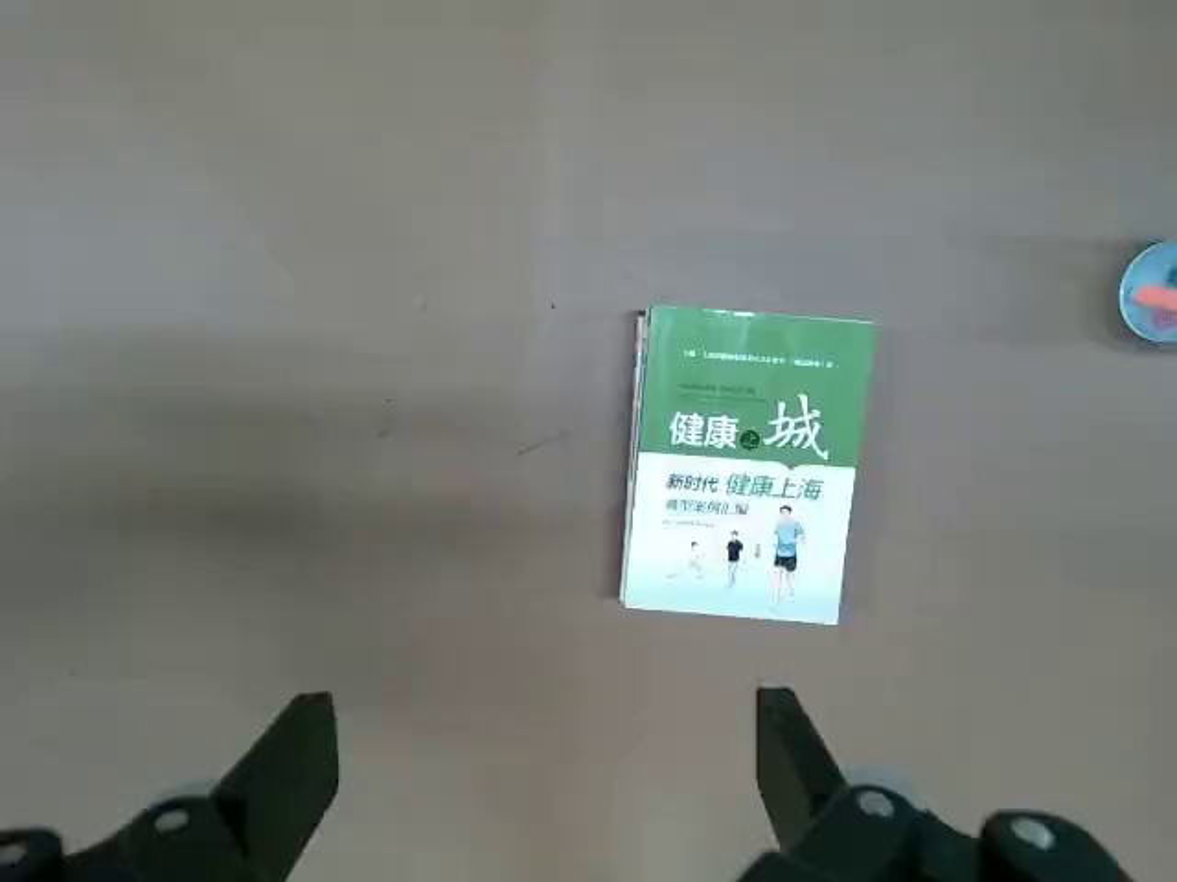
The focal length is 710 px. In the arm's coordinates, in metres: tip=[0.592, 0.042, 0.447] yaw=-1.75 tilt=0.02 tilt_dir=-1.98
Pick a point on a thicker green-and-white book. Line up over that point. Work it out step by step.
Thicker green-and-white book: pixel (751, 463)
Where the gripper would land: (573, 446)
Error right in the image: about 0.139 m
Error up in the image: about -0.010 m
Image right, in the arm's axes = (cos(yaw), sin(yaw)) = (cos(-1.75), sin(-1.75)) = (-0.178, -0.984)
Image up, in the arm's axes = (-sin(yaw), cos(yaw)) = (0.984, -0.178)
Move = error right * image right + error up * image up = 0.139 * (-0.178, -0.984) + (-0.010) * (0.984, -0.178) = (-0.035, -0.135) m
Target = tip + move = (0.592, 0.042) + (-0.035, -0.135) = (0.557, -0.093) m
Distance to move = sqrt((-0.035)^2 + (-0.135)^2) = 0.139 m
Lined up to begin with (within 0.02 m)? 0.139 >= 0.02, so no
